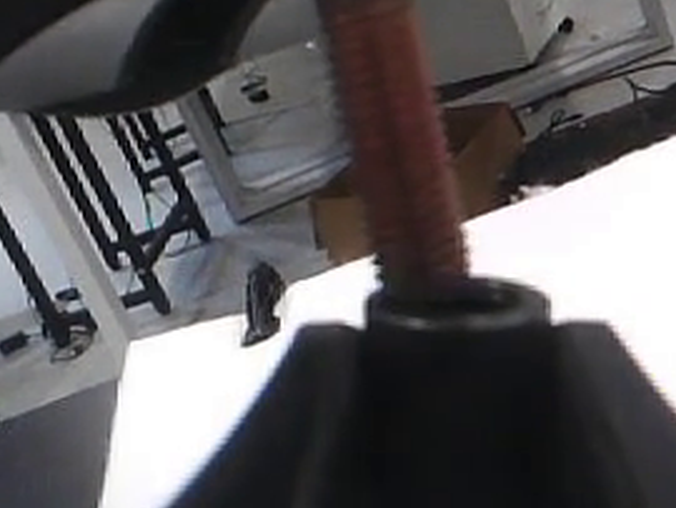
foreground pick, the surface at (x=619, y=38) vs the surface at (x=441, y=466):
surface at (x=441, y=466)
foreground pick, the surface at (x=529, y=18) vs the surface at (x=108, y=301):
surface at (x=108, y=301)
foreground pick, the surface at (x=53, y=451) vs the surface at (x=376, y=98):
surface at (x=376, y=98)
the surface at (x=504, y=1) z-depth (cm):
292
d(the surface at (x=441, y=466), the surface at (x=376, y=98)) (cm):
3
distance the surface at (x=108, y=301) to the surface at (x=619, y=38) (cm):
140
